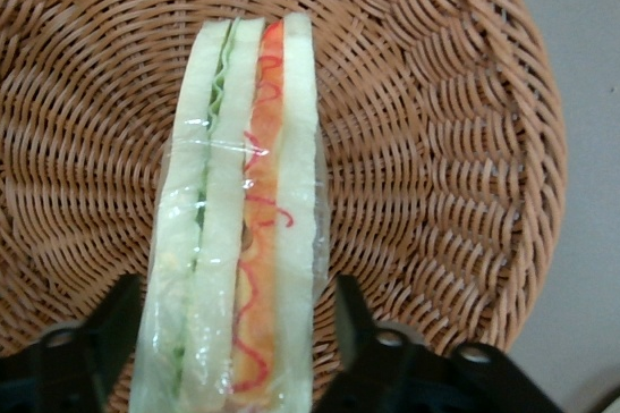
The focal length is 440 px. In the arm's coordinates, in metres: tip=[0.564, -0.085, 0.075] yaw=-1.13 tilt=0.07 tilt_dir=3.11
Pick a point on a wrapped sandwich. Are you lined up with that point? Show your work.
Wrapped sandwich: pixel (243, 225)
Going straight down, the gripper lands at: (241, 290)
Gap right in the image ≈ 0.004 m
Gap up in the image ≈ 0.036 m
Image right, in the arm's axes = (cos(yaw), sin(yaw)) = (cos(-1.13), sin(-1.13)) = (0.427, -0.904)
Image up, in the arm's axes = (-sin(yaw), cos(yaw)) = (0.904, 0.427)
Move = gap right × image right + gap up × image up = 0.004 × (0.427, -0.904) + 0.036 × (0.904, 0.427) = (0.034, 0.012) m
New position = tip + move = (0.564, -0.085) + (0.034, 0.012) = (0.598, -0.073) m
Distance to move = √(0.034² + 0.012²) = 0.036 m
Lined up (within 0.02 m)? 0.036 ≥ 0.02, so no
